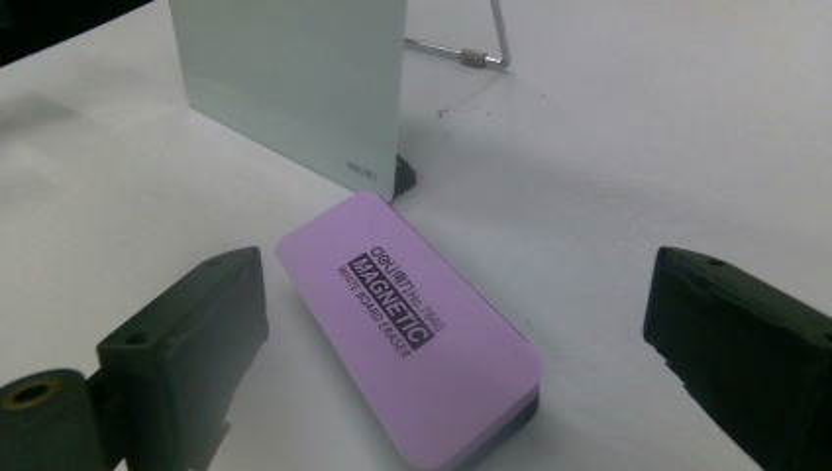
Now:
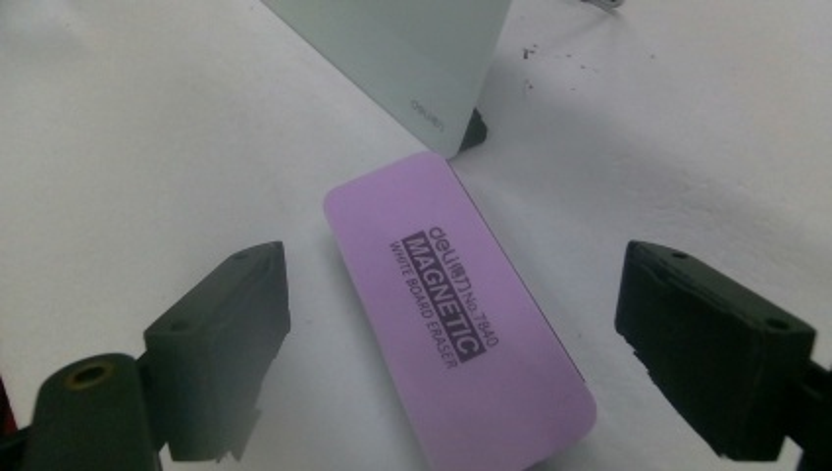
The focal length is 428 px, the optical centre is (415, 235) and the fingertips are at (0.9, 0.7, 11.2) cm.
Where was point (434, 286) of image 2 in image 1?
[380, 294]
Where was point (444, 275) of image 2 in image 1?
[388, 283]
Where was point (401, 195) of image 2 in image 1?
[342, 229]
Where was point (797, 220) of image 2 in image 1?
[688, 190]
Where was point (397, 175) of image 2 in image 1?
[337, 215]
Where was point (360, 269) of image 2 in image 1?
[313, 295]
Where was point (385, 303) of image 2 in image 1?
[339, 317]
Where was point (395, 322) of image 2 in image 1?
[349, 331]
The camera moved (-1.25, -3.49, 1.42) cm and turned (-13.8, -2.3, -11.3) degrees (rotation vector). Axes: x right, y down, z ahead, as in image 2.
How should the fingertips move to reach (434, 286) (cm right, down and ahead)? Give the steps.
Same point in image 1: (380, 294)
Lens distortion: small
With the camera's turn undone = (380, 294) rotated by (13.8, 2.3, 11.3) degrees = (397, 185)
Shift in y = 185 - 286 = -101 px
Pixels from centre = 185 - 235 = -50 px
Depth = (focal length · move down - pixels from centre · move ahead) / shift = (428 · (-3.49) - (-50) · 1.42) / (-101) = (-1493.72 - (-71)) / (-101) = -1422.72 / (-101) = 14.1 cm
Right of the camera = (x - centre x) · depth / focal length = (434 - 415) · 14.1 / 428 = 0.6 cm
Down from the camera = (y - centre y) · depth / focal length = (286 - 235) · 14.1 / 428 = 1.7 cm
From the fingertips = (right, down, depth) - fingertips = (0.6, 1.7, 14.1) - (0.9, 0.7, 11.2) = (-0.3, 1.0, 2.9) cm
Is that point where the fingertips would close? no
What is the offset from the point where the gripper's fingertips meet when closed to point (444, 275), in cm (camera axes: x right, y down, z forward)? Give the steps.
Same point in image 1: (388, 283)
Lens distortion: small
With the camera's turn undone = (388, 283) rotated by (13.8, 2.3, 11.3) degrees = (406, 176)
Shift in y = 176 - 275 = -99 px
Pixels from centre = 176 - 235 = -59 px
Depth = (focal length · move down - pixels from centre · move ahead) / shift = (428 · (-3.49) - (-59) · 1.42) / (-99) = (-1493.72 - (-83.78)) / (-99) = -1409.94 / (-99) = 14.2 cm
Right of the camera = (x - centre x) · depth / focal length = (444 - 415) · 14.2 / 428 = 1.0 cm
Down from the camera = (y - centre y) · depth / focal length = (275 - 235) · 14.2 / 428 = 1.3 cm
From the fingertips = (right, down, depth) - fingertips = (1.0, 1.3, 14.2) - (0.9, 0.7, 11.2) = (0.1, 0.6, 3.0) cm
Is that point where the fingertips would close? no
